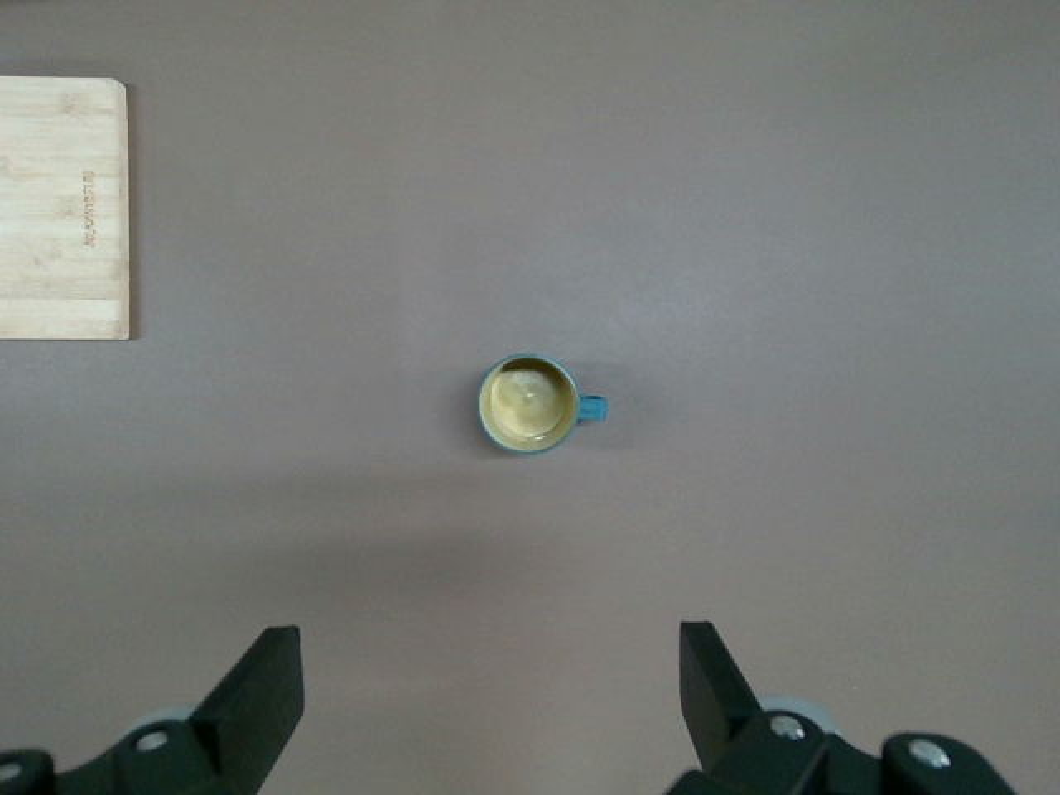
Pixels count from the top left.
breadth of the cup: 9.1 centimeters
